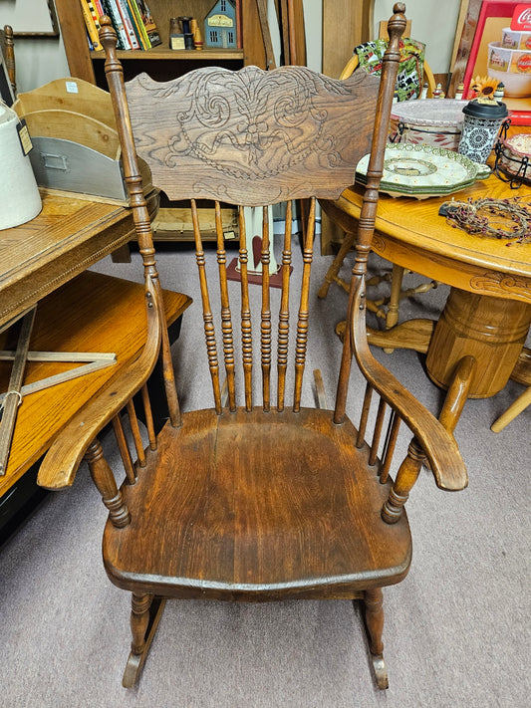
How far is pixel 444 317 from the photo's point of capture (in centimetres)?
172

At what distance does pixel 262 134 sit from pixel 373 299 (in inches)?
60.1

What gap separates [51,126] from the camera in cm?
131

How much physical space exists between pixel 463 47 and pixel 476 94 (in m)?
1.00

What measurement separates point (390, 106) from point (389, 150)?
0.57 m

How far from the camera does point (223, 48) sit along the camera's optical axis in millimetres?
2316

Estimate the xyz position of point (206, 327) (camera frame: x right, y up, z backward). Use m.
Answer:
(-0.14, 0.06, -1.10)

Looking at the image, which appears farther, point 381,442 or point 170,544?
point 381,442

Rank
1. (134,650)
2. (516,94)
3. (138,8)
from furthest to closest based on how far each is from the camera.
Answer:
1. (138,8)
2. (516,94)
3. (134,650)

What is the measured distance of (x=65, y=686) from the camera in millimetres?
1114

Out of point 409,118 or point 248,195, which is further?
point 409,118

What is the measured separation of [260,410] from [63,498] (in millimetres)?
778

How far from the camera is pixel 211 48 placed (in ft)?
7.69

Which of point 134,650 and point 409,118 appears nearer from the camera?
point 134,650

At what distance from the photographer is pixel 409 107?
1.64 metres

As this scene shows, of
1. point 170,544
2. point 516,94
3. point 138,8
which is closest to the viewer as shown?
point 170,544

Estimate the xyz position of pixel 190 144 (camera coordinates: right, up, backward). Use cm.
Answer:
(-15, 43, -97)

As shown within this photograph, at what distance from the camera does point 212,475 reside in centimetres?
101

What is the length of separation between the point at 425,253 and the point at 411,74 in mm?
1232

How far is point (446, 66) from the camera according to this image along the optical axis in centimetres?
251

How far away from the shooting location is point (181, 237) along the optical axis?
2678 millimetres

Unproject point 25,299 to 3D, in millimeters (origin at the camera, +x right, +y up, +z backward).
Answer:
(-517, 118, -1020)

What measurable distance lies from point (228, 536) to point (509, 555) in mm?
932
